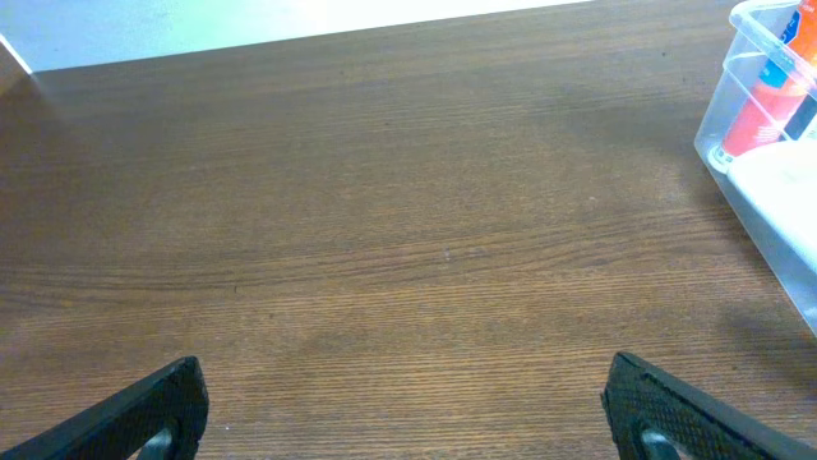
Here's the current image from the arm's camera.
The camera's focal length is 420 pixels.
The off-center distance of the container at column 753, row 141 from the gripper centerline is 21.6 cm to the right.
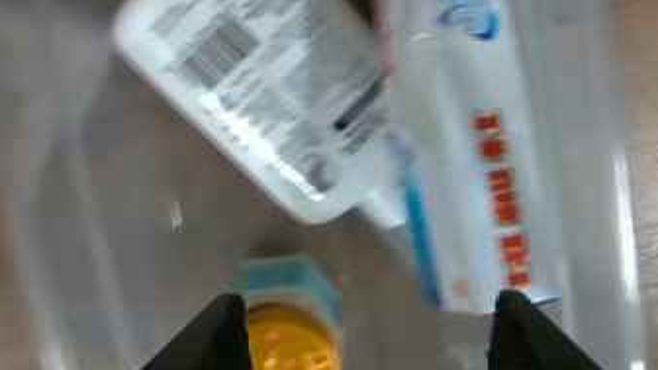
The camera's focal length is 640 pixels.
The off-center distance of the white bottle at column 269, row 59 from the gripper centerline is 3.2 cm to the left.
